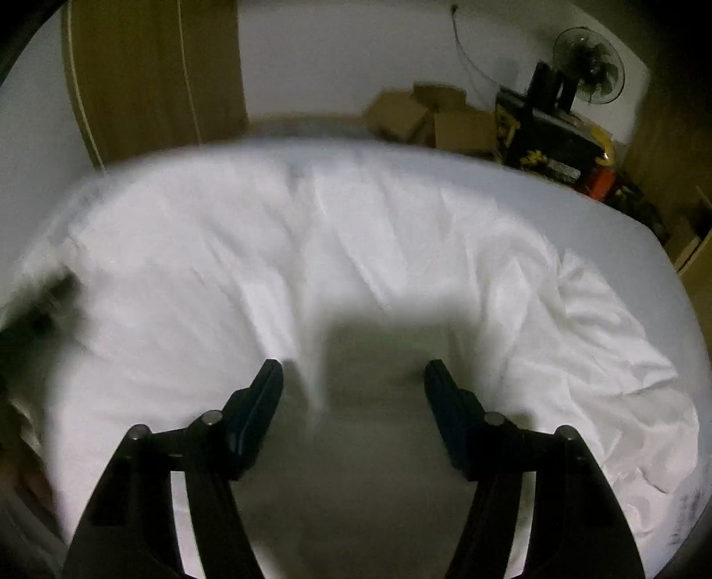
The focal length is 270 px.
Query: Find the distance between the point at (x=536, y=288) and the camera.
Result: ~19.2cm.
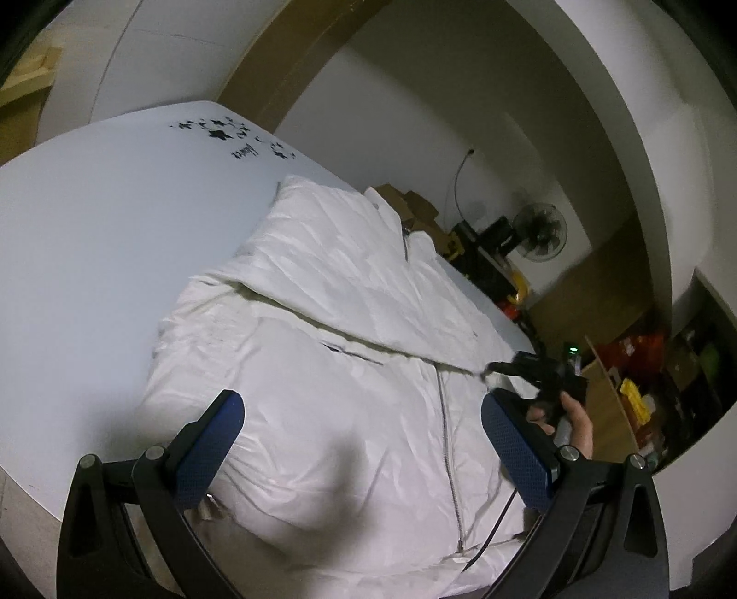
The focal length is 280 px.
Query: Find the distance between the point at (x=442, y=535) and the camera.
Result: ~17.0cm.
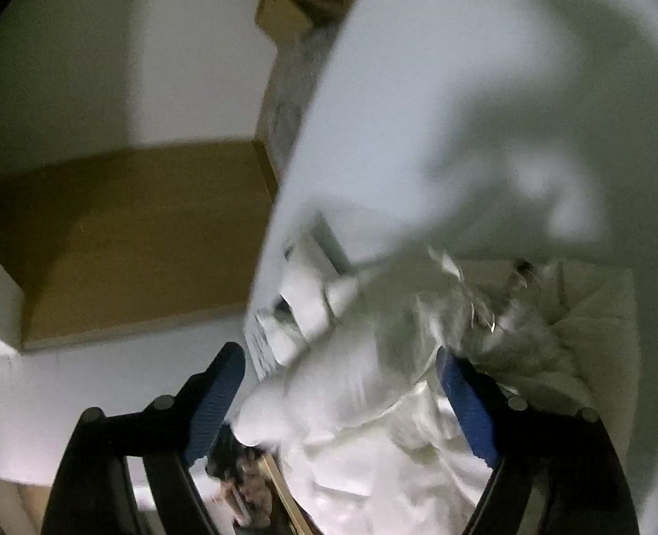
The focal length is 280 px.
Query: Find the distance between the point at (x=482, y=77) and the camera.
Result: ~11.1cm.
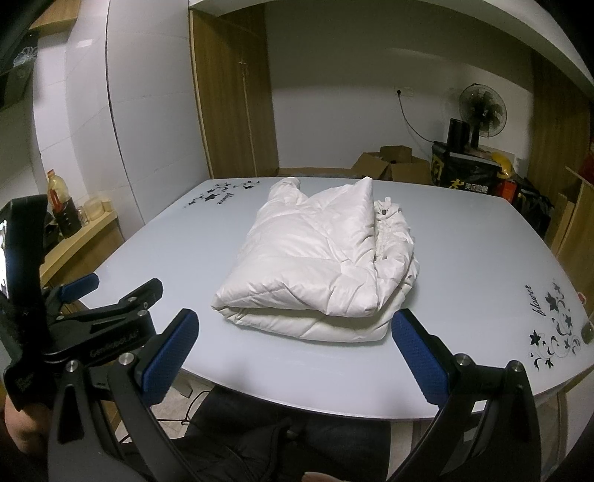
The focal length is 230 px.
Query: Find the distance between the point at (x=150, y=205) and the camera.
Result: ~74.9cm.
